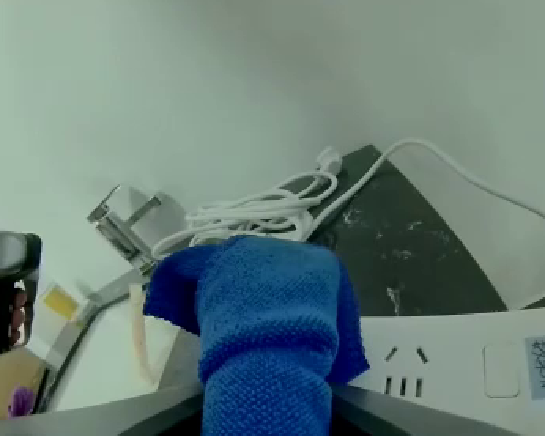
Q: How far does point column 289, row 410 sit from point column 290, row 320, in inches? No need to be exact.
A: I get 1 inch.
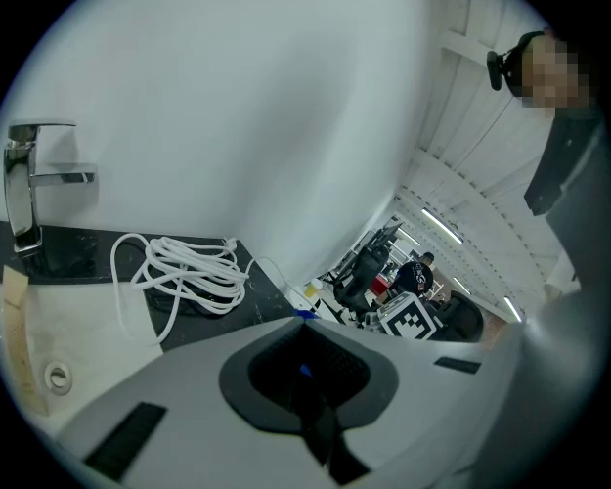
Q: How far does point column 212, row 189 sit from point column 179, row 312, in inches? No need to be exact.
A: I get 16 inches.
